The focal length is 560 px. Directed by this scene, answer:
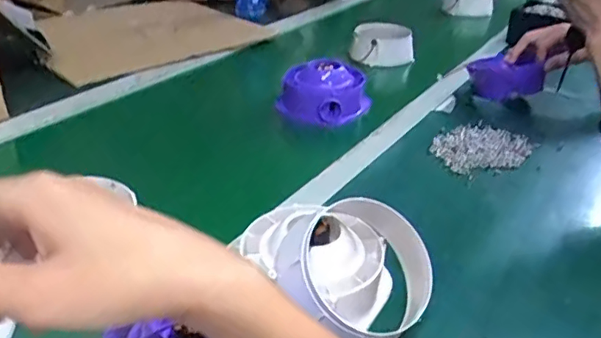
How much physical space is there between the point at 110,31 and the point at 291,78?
50.0cm

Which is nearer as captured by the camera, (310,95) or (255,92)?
(310,95)

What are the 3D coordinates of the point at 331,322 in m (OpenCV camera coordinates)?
(0.023, 0.115, 0.416)

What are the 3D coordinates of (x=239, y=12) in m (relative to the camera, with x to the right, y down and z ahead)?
(-0.139, -0.359, 1.276)

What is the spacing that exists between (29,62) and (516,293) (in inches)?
30.82

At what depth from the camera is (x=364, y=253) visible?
0.503m

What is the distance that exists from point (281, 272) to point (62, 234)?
0.778 feet

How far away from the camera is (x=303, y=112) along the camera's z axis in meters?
0.877

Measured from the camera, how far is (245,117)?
1.323 meters

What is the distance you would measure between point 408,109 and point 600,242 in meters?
0.344

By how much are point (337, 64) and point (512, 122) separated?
306 mm

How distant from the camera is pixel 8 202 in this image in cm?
24.1

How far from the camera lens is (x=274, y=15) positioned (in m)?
1.399

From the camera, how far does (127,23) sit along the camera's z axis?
3.743ft

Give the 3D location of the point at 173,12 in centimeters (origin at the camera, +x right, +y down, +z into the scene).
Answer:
(-26.3, -32.4, 115.1)

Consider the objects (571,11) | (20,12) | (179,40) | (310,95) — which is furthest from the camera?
(179,40)

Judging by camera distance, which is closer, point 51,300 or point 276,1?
point 51,300

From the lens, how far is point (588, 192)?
678mm

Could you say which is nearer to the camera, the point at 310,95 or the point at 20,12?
the point at 310,95

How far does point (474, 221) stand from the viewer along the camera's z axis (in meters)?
0.633

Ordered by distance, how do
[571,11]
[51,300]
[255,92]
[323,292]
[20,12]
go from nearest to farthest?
[51,300], [323,292], [571,11], [20,12], [255,92]

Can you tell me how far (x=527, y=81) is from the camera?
0.876 metres

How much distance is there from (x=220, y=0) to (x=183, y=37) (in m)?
0.296
